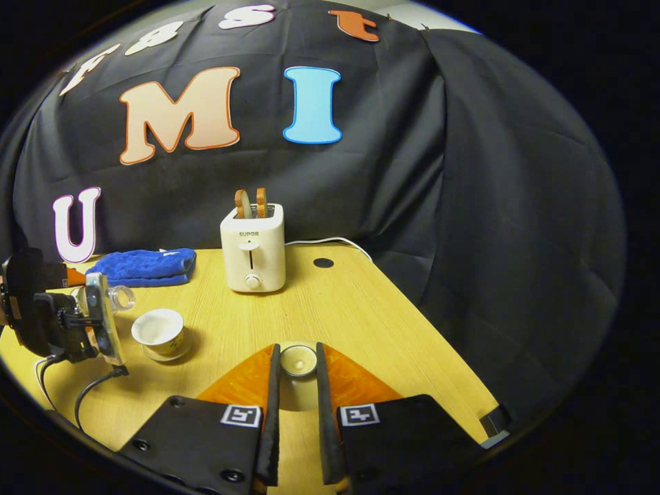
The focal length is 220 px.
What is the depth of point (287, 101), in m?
0.483
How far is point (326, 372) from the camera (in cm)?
10.2
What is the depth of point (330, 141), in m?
0.545
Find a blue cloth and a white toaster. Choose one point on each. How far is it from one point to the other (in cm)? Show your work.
Blue cloth: at (135, 269), depth ≈ 47.6 cm
White toaster: at (251, 236), depth ≈ 39.6 cm
Difference across the image ≈ 36.5 cm
Depth difference = 47.6 − 39.6 = 8.0 cm
Distance = √(difference across the image² + depth difference²) = √(36.5² + 8.0²) = 37.4 cm
